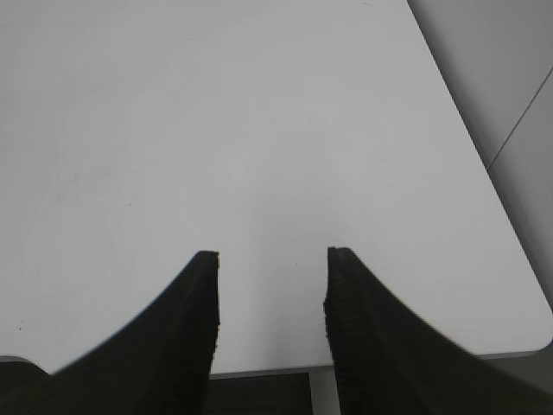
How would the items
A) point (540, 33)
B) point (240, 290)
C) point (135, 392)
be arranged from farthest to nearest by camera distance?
1. point (540, 33)
2. point (240, 290)
3. point (135, 392)

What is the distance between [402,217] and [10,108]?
45.3cm

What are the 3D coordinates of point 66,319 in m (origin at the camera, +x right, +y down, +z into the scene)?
(-0.174, 0.105, 0.351)

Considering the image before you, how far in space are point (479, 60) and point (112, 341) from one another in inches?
21.42

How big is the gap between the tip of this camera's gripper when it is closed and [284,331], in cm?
24.4

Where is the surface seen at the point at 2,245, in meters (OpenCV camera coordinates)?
(-0.252, 0.049, 0.389)

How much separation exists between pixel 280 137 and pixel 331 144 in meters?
0.057

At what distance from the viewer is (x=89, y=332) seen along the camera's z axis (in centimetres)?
34.5

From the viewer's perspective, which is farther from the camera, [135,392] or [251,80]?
[251,80]

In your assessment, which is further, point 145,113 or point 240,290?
point 145,113

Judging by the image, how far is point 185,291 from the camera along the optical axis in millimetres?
92

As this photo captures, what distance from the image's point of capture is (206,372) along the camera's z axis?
4.11 inches

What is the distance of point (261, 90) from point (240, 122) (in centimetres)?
6.0

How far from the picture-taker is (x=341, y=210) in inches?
16.49

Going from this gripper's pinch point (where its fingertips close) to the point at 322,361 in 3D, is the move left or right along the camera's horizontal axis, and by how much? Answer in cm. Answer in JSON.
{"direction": "right", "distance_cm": 3.6}

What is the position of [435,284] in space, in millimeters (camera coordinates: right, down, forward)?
(138, 81, 375)

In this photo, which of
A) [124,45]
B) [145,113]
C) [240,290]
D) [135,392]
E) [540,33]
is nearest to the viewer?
[135,392]

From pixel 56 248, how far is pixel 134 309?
98 mm

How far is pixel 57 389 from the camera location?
61 mm

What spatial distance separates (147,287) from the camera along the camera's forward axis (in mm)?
368

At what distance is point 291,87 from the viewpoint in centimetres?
52.6

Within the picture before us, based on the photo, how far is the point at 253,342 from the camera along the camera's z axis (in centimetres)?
34.3

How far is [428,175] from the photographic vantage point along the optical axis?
1.468 feet

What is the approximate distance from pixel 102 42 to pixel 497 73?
493 mm

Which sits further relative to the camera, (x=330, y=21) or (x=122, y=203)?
(x=330, y=21)

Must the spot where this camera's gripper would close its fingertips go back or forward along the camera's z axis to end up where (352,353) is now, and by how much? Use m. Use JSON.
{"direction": "back", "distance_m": 0.028}

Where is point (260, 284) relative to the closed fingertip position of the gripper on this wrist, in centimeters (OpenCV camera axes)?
(-1.5, 5.6, 25.0)
